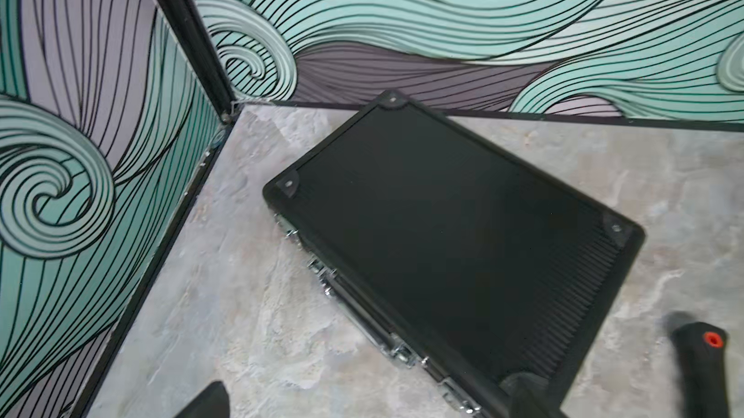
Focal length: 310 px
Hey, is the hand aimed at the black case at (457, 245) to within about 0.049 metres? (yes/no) no
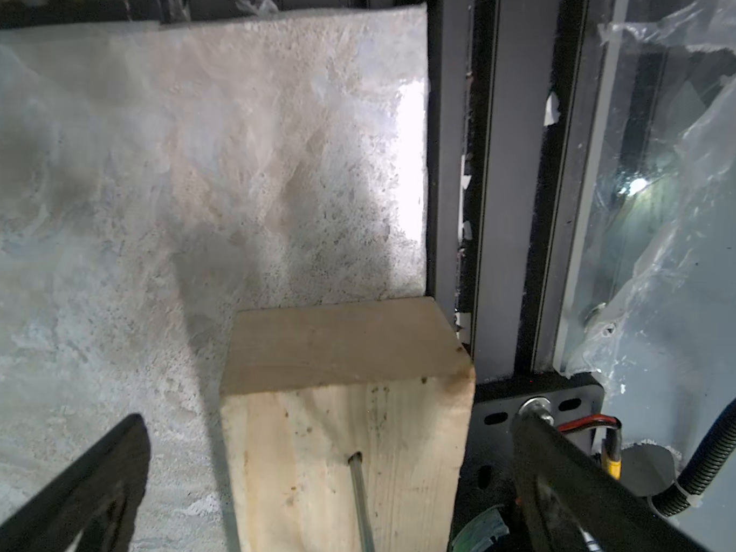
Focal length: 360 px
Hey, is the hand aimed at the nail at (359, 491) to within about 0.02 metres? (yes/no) no
